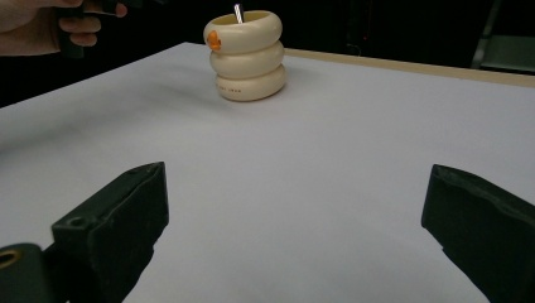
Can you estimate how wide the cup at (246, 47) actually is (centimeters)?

9.4 centimeters.

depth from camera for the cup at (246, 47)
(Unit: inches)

13.0 inches.

